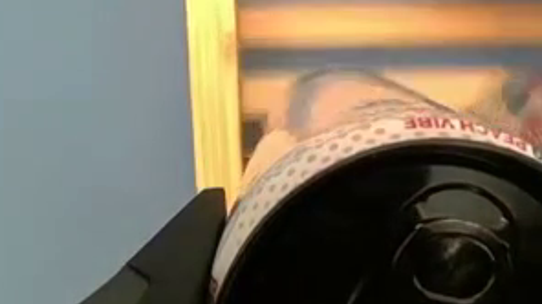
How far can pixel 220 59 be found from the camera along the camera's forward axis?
215 millimetres

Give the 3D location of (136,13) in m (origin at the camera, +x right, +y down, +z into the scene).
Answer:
(-0.050, -0.053, 0.235)

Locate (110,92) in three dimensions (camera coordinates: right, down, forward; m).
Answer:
(-0.060, -0.023, 0.238)

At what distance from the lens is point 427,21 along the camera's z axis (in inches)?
8.78

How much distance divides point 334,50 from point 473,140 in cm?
16.3

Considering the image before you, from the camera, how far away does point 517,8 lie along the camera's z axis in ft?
0.722

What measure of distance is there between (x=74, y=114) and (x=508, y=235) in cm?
20.1

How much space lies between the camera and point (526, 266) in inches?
2.73

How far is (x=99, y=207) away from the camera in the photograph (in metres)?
0.243

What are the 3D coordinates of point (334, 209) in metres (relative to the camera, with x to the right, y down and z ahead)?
(0.008, 0.007, 0.070)

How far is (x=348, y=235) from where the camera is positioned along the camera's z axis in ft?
0.231

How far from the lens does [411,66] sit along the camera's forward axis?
0.226 meters

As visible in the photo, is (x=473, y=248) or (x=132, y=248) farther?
(x=132, y=248)

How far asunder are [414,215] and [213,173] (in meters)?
0.154

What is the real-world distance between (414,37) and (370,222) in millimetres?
169

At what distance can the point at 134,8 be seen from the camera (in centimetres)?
23.5

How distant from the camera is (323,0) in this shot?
0.741 feet

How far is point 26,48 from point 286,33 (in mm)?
98

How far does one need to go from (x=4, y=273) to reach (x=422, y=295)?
0.711 feet

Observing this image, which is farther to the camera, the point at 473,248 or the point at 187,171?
the point at 187,171
